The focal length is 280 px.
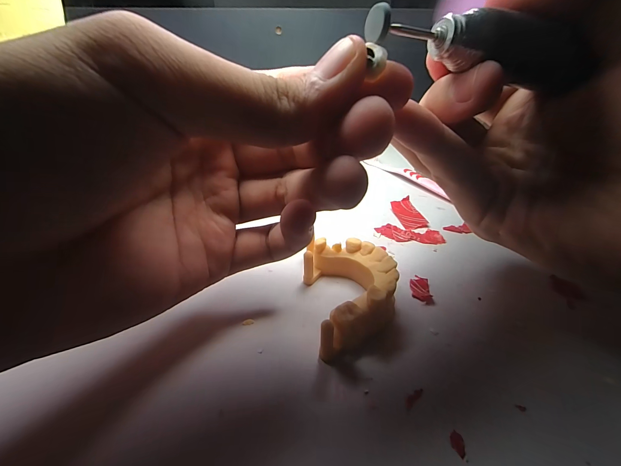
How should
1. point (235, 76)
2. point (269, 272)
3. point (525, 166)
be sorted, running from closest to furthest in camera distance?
point (235, 76) → point (525, 166) → point (269, 272)

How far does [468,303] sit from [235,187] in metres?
0.120

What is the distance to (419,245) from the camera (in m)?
0.175

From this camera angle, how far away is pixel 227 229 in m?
0.110

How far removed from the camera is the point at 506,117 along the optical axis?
12.9cm

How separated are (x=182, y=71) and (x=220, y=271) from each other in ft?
0.234

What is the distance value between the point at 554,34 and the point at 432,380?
0.131 meters

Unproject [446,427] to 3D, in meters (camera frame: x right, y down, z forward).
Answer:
(0.044, 0.063, 0.090)

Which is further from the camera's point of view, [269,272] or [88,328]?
[269,272]

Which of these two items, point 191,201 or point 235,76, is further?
point 191,201

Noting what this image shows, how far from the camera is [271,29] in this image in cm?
42.9

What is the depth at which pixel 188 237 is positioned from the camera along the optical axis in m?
0.102

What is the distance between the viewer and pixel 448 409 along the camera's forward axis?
0.309ft

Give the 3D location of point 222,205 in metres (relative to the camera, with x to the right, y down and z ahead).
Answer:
(-0.035, -0.011, 0.110)

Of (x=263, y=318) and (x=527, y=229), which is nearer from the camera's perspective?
(x=527, y=229)

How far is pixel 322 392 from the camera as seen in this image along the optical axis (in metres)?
0.099

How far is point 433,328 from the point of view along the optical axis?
0.400 feet

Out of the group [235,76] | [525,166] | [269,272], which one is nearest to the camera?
[235,76]

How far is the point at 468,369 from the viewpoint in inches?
4.16

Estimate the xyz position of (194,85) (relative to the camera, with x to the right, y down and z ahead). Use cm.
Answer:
(-2.6, -3.3, 6.3)

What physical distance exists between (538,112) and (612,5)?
0.041 meters

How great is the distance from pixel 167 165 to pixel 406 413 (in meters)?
0.117

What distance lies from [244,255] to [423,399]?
8.5 cm
